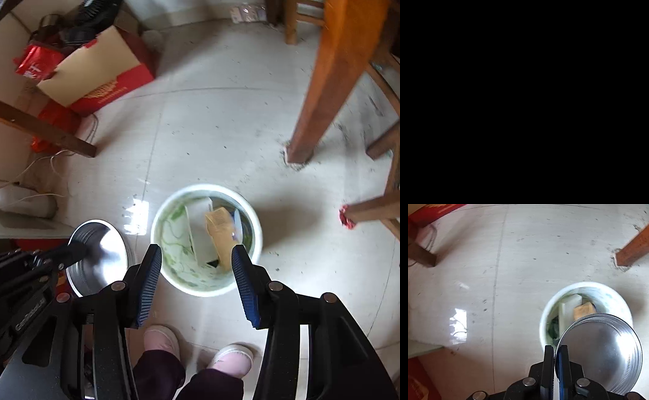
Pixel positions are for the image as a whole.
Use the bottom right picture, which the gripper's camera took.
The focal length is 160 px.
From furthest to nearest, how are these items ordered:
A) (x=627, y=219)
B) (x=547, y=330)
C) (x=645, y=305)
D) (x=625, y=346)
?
(x=627, y=219), (x=645, y=305), (x=547, y=330), (x=625, y=346)

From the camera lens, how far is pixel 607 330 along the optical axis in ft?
0.423

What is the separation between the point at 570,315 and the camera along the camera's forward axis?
0.335 metres

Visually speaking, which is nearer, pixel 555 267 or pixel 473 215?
pixel 555 267

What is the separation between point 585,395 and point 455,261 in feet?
1.799

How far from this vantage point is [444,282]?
0.494 metres

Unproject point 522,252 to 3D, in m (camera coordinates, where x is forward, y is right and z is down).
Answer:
(0.482, -0.021, -0.151)

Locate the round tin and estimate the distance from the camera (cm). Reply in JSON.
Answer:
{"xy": [602, 353], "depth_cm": 12.8}

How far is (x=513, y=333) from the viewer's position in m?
0.451

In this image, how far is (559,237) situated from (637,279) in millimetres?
291

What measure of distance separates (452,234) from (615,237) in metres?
0.588

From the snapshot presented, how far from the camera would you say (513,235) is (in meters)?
0.494

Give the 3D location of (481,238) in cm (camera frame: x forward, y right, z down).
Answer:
(50.3, -16.5, -21.4)

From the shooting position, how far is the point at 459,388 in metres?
0.444

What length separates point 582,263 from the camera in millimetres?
461

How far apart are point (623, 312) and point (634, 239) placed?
0.701 feet

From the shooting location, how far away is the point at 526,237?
0.489m

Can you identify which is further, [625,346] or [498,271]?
[498,271]
